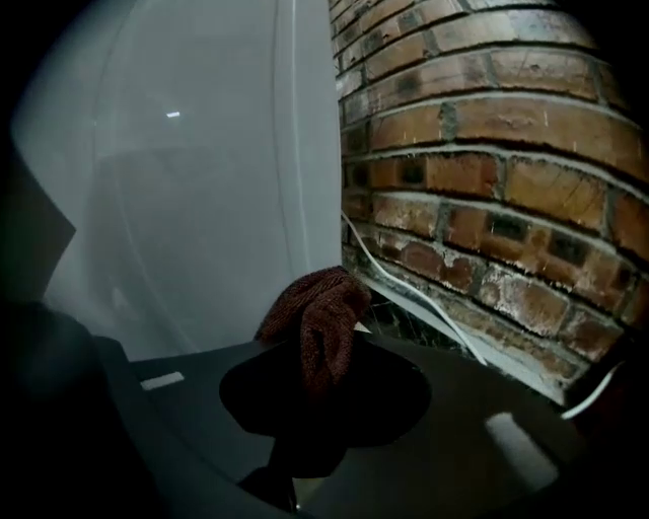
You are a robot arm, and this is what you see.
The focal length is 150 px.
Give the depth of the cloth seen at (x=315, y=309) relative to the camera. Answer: Around 8.6 cm.
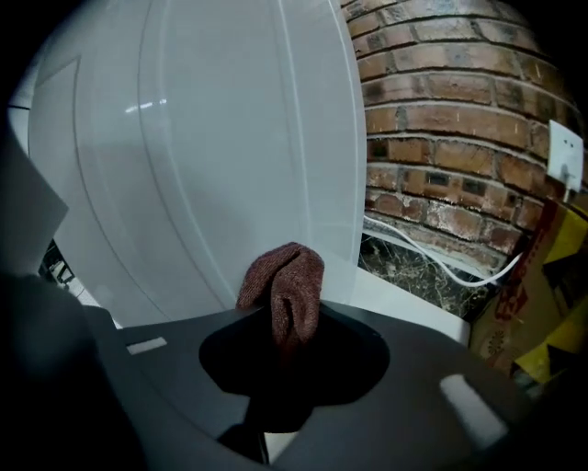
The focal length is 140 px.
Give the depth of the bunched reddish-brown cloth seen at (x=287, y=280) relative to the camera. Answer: Around 8.4 cm.
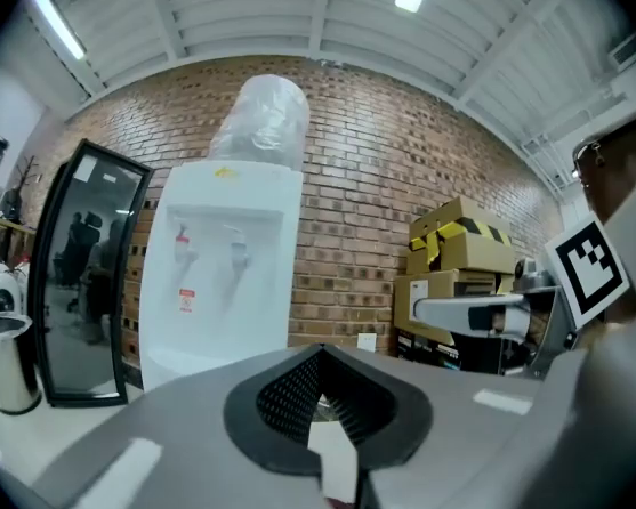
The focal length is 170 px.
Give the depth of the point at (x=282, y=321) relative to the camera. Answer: Around 27.4 cm.
